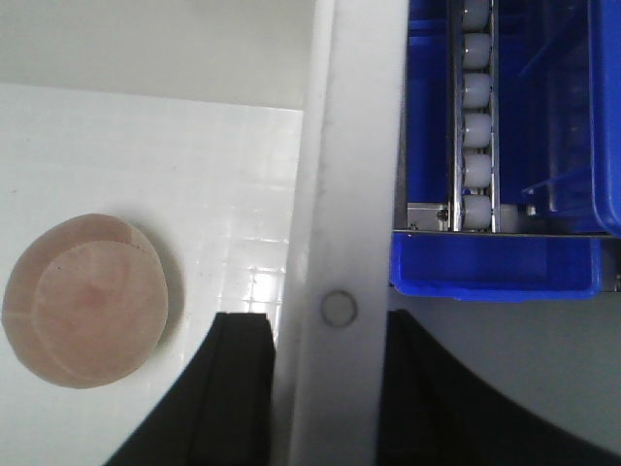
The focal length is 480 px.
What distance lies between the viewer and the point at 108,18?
0.250 meters

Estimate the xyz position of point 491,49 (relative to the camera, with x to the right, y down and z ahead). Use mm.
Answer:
(159, -148, 432)

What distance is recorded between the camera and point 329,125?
76 millimetres

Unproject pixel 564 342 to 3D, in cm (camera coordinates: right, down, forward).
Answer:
(49.5, 25.4, 95.3)

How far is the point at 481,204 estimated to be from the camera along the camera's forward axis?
1.342 feet

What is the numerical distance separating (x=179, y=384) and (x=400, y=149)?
367mm

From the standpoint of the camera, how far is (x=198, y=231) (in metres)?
0.333

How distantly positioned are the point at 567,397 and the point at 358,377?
1.052m

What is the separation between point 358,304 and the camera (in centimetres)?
7.1

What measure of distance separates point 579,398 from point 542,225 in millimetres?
718

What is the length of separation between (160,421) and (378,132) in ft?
0.186

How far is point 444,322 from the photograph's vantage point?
97.2cm

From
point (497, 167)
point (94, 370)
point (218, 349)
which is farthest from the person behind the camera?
point (497, 167)

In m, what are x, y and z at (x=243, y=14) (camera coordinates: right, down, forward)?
(-0.035, -0.100, 0.239)

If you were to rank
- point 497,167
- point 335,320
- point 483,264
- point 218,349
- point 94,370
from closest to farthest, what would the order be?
point 335,320 → point 218,349 → point 94,370 → point 497,167 → point 483,264

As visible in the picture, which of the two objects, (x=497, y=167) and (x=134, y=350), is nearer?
(x=134, y=350)

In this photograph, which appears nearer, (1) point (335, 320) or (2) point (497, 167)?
(1) point (335, 320)

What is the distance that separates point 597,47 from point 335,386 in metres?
0.311

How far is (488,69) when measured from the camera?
0.425 meters

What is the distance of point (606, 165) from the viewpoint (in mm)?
282

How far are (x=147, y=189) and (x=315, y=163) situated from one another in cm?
28.8

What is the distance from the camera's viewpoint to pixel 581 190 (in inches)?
13.04

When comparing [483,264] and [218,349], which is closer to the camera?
[218,349]
